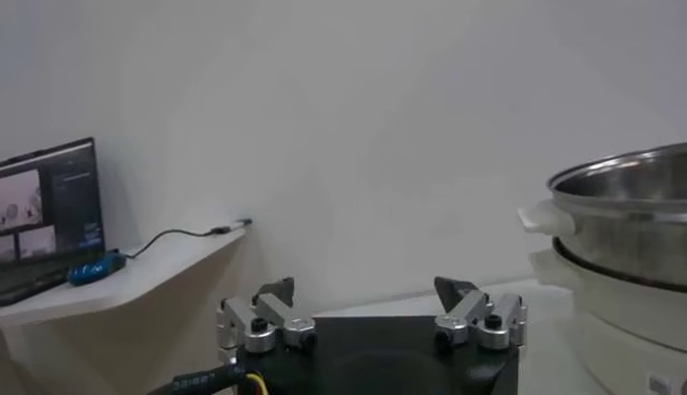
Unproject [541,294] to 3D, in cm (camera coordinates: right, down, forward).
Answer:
(33.5, 16.3, 59.9)

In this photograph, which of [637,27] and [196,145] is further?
[196,145]

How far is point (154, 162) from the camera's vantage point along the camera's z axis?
0.76 metres

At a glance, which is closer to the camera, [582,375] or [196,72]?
[582,375]

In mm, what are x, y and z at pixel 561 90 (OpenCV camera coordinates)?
(379, -189, 613)

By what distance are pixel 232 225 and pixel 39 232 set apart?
1.445ft

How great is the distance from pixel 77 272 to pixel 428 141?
60.4 cm

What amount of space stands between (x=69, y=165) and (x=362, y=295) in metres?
0.69

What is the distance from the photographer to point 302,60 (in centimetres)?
67.4

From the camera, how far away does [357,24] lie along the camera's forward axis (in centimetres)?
64.7

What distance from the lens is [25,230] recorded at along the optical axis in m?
0.77

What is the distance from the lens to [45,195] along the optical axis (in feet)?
2.50

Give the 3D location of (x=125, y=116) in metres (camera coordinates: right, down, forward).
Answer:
(-0.472, -0.177, 0.750)

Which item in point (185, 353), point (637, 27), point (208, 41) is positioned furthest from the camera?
point (185, 353)

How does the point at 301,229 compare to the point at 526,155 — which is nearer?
the point at 526,155

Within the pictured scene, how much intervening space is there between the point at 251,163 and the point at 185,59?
24.9 centimetres

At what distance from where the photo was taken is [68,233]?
0.75 metres

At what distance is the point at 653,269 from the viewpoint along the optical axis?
284 mm

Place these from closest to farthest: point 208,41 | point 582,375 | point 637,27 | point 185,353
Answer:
point 582,375, point 637,27, point 208,41, point 185,353

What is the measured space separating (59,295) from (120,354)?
0.48 metres

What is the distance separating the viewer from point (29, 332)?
887 mm

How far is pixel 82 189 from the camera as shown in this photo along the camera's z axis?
745 mm

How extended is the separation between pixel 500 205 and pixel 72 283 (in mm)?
711
